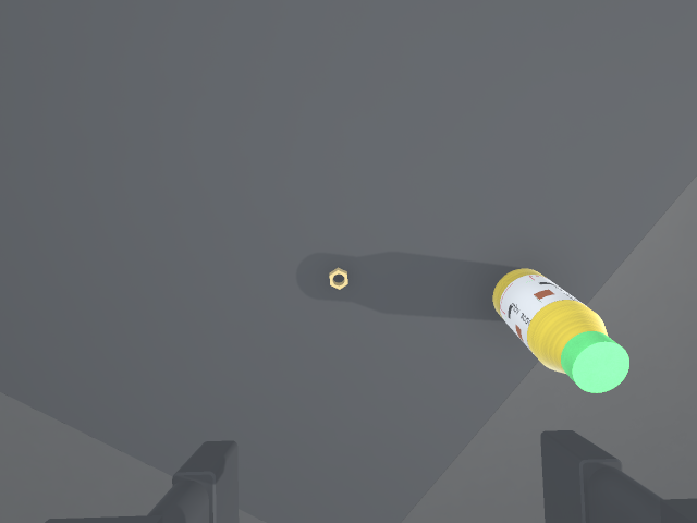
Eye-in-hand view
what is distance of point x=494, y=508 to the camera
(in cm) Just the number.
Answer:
141.1
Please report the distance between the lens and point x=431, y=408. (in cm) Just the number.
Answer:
36.6
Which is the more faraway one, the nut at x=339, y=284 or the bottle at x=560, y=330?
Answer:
nut
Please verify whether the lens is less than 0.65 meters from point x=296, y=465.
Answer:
Yes
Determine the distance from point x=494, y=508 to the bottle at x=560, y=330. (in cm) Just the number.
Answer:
140.7
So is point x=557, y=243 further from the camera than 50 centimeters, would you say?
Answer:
No
